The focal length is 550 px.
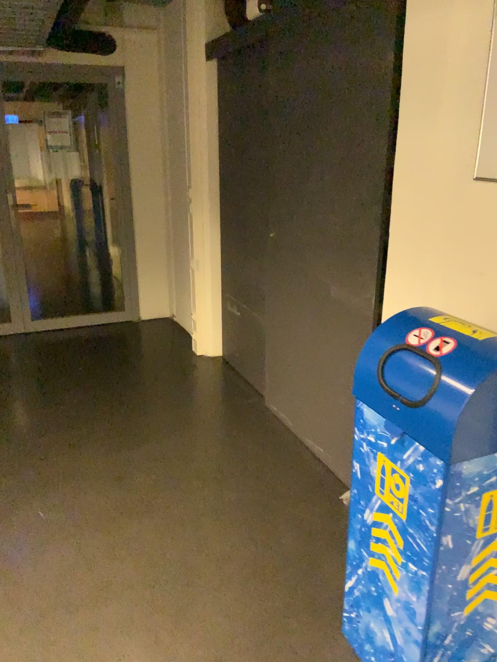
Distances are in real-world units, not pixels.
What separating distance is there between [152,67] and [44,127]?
99 cm

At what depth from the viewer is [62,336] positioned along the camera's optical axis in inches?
182

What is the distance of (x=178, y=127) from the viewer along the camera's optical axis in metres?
4.14

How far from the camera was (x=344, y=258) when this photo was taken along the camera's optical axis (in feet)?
7.68

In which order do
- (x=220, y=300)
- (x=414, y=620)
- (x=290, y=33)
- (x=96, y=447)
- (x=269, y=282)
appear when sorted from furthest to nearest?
(x=220, y=300) > (x=269, y=282) > (x=96, y=447) > (x=290, y=33) > (x=414, y=620)

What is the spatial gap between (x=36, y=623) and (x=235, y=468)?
1125mm

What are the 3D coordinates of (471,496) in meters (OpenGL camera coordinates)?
(0.50, -0.39, -1.23)

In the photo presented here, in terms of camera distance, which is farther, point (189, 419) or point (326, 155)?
point (189, 419)

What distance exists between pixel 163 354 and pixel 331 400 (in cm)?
194

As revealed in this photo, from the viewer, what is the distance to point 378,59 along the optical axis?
6.47 feet

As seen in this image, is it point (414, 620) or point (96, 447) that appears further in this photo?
point (96, 447)

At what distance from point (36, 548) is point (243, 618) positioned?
88 centimetres

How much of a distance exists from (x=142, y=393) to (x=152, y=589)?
169 centimetres

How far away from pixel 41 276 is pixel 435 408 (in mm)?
4100

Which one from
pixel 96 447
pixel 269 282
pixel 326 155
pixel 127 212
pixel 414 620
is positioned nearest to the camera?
pixel 414 620

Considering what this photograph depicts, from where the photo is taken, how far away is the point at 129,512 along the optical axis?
2377 millimetres

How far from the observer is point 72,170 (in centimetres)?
452

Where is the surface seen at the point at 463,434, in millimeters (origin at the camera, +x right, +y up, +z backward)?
(461, -237, -1176)

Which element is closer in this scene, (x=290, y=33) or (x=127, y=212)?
(x=290, y=33)

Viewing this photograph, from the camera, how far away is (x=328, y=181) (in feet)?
7.79

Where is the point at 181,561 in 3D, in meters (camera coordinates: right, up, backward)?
(-0.25, -0.90, -2.09)

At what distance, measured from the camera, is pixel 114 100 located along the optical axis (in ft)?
15.0

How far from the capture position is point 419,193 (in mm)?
1769
